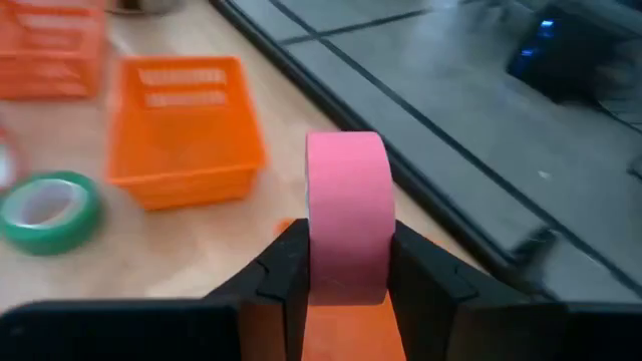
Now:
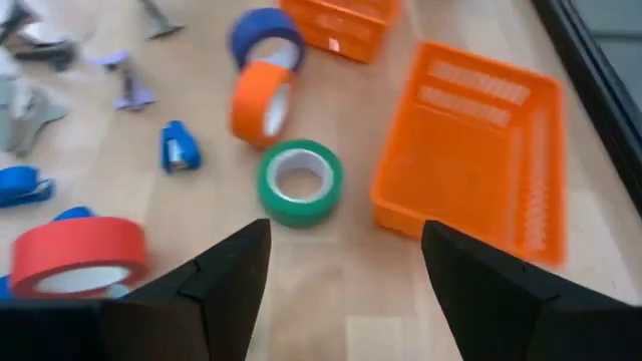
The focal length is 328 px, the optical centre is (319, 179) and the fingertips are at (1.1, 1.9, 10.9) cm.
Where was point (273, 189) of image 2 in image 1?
[25, 226]
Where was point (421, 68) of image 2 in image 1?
[131, 82]
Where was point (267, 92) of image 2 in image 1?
out of view
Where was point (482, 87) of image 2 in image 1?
[190, 80]
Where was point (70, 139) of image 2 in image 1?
out of view
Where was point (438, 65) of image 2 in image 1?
[147, 74]
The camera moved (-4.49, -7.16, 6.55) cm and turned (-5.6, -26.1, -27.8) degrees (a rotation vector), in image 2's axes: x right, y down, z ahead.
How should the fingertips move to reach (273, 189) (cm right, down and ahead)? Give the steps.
Same point in image 1: (25, 226)
Lens distortion: small
With the camera's turn undone = (25, 226) rotated by (5.6, 26.1, 27.8) degrees = (237, 107)
Disparity in y = 107 - 189 = -82 px
Pixels from centre = 107 - 179 = -72 px
Depth = (focal length * move down - pixels from centre * move ahead) / disparity = (328 * (-7.16) - (-72) * 6.55) / (-82) = (-2348.48 - (-471.6)) / (-82) = -1876.88 / (-82) = 22.9 cm
Right of the camera = (x - centre x) * depth / focal length = (273 - 319) * 22.9 / 328 = -3.2 cm
Down from the camera = (y - centre y) * depth / focal length = (189 - 179) * 22.9 / 328 = 0.7 cm
Offset = (right, down, depth) - fingertips = (-3.2, 0.7, 22.9) - (1.1, 1.9, 10.9) = (-4.3, -1.2, 12.0) cm
Would closing now pinch that exact spot? no
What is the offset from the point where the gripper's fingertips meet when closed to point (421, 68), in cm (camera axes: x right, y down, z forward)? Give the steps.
Same point in image 1: (131, 82)
Lens distortion: small
With the camera's turn undone = (131, 82) rotated by (5.6, 26.1, 27.8) degrees = (356, 21)
Disparity in x = 356 - 421 = -65 px
Pixels from centre = 356 - 319 = 37 px
Depth = (focal length * move right - pixels from centre * move ahead) / disparity = (328 * (-4.49) - 37 * 6.55) / (-65) = (-1472.72 - 242.35) / (-65) = -1715.07 / (-65) = 26.4 cm
Right of the camera = (x - centre x) * depth / focal length = (421 - 319) * 26.4 / 328 = 8.2 cm
Down from the camera = (y - centre y) * depth / focal length = (68 - 179) * 26.4 / 328 = -8.9 cm
Offset = (right, down, depth) - fingertips = (8.2, -8.9, 26.4) - (1.1, 1.9, 10.9) = (7.1, -10.8, 15.5) cm
Would closing now pinch that exact spot? no
